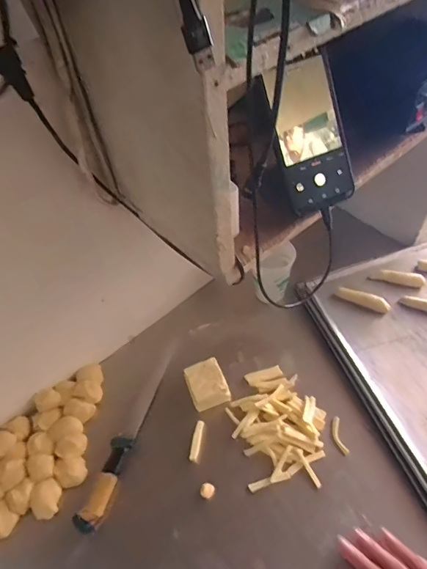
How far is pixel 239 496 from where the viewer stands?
57.9 centimetres

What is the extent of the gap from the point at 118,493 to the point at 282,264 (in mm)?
449

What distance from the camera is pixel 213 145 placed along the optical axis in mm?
306

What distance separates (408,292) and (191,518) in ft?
1.692

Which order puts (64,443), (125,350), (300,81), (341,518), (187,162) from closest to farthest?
(187,162) → (300,81) → (341,518) → (64,443) → (125,350)

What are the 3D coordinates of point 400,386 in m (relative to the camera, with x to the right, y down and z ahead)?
(0.286, 0.155, 0.635)

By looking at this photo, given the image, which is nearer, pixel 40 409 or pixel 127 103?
pixel 127 103

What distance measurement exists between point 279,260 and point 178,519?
17.26 inches

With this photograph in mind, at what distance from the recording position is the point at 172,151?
1.157 ft

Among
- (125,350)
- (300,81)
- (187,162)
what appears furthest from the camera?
(125,350)

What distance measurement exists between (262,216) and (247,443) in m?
0.353

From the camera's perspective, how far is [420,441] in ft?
1.899

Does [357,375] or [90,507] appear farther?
[357,375]

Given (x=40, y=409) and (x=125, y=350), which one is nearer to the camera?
(x=40, y=409)

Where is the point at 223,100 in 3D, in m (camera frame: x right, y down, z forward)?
(0.007, -0.127, 0.288)

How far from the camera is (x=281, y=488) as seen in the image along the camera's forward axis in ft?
1.902

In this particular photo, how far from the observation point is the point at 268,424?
617 millimetres

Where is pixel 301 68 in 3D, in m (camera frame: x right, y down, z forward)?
(0.088, -0.215, 0.414)

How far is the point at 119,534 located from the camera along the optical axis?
1.845ft

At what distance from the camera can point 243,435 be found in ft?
2.029

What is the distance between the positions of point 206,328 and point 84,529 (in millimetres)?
351

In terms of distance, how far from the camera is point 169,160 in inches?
14.48

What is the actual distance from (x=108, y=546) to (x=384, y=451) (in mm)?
409
